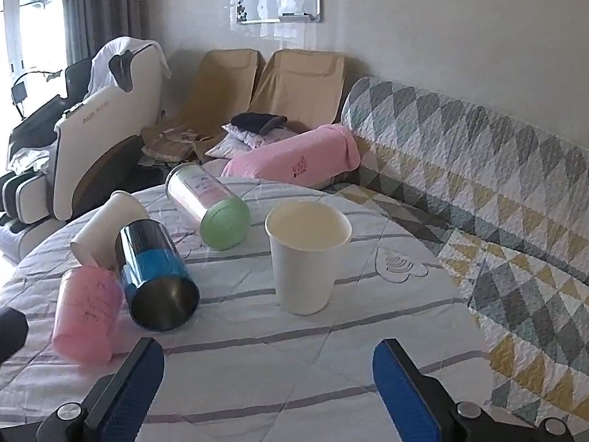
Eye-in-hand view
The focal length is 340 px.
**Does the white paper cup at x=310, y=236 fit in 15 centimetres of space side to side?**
Yes.

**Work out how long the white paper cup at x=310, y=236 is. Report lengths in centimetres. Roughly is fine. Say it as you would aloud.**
Ten centimetres.

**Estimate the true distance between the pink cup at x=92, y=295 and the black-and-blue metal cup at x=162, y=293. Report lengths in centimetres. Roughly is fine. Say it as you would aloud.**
Six centimetres.

